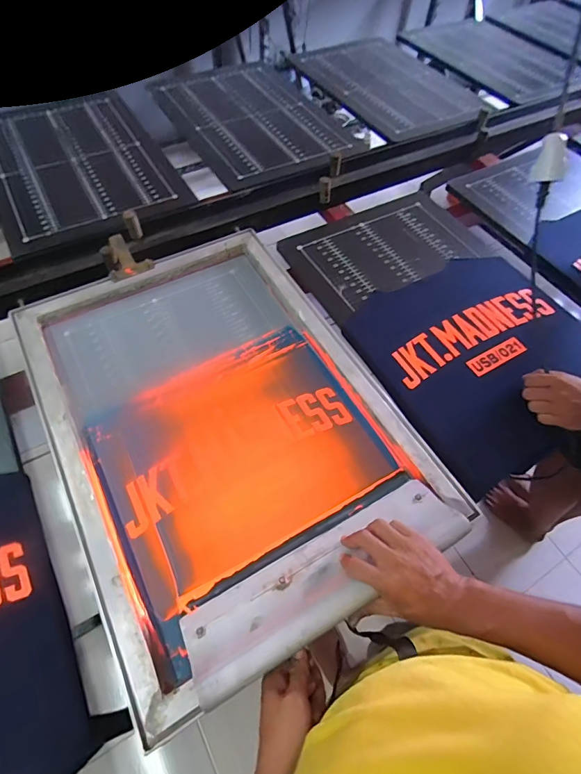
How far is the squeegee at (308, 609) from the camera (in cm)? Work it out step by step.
Endpoints: (194, 688), (458, 510)
Actual size ≈ 38.1 cm
Size in the image = √((458 - 194)² + (688 - 510)²) = 318 px
Focal length ≈ 400 px
Distance = focal length × actual size / size in the image = 400 × 38.1 / 318 = 47.9 cm
